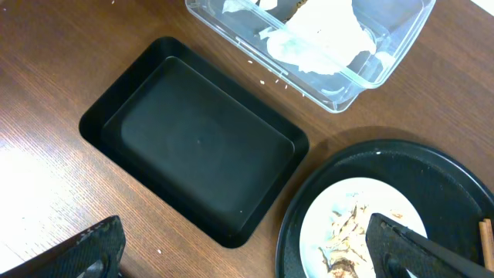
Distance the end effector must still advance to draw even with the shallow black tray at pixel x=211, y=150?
approx. 0.258 meters
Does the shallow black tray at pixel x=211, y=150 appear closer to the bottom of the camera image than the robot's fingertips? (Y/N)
N
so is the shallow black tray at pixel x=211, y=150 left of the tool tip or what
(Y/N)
Y
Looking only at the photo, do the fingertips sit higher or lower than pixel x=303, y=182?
lower
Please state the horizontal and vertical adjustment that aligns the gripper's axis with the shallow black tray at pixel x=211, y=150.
left 0.053 meters, down 0.107 meters
